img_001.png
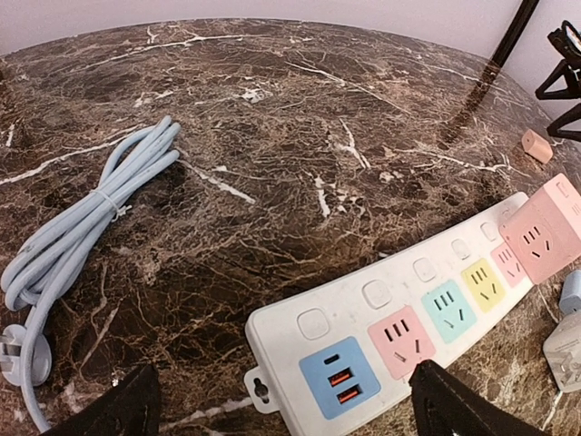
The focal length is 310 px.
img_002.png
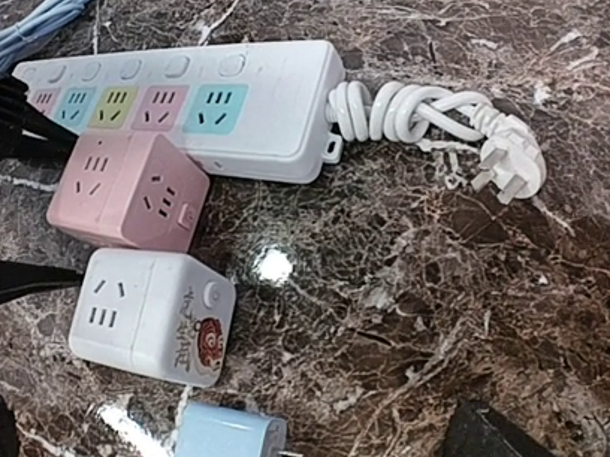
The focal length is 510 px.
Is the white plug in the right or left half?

right

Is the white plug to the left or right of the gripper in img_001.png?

left

